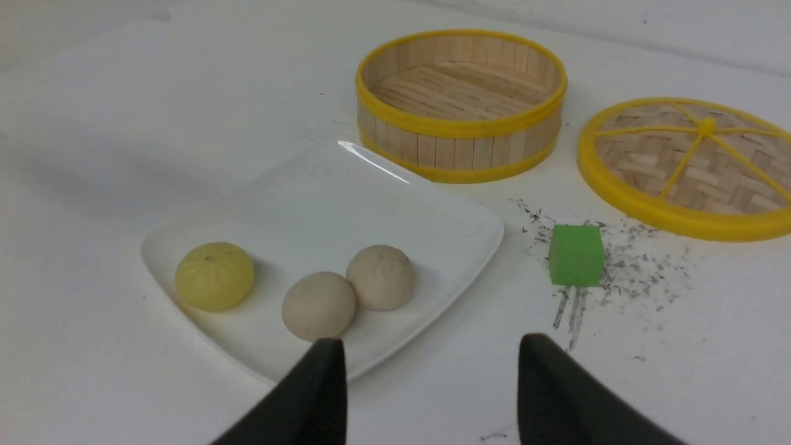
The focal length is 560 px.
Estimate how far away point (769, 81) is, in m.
0.689
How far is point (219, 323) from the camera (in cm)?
42.0
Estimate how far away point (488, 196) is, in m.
0.538
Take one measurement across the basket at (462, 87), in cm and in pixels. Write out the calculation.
Real size ≈ 20.2 cm
Edge pixels: (358, 106), (562, 106)
Apparent size = 562 - 358 = 204 px
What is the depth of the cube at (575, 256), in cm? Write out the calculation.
Real size ≈ 4.8 cm
Edge pixels: (575, 286), (577, 226)
Apparent size = sqrt((577 - 575)^2 + (286 - 226)^2) = 60 px
Depth = focal length * real size / apparent size = 560 * 4.8 / 60 = 44.8 cm
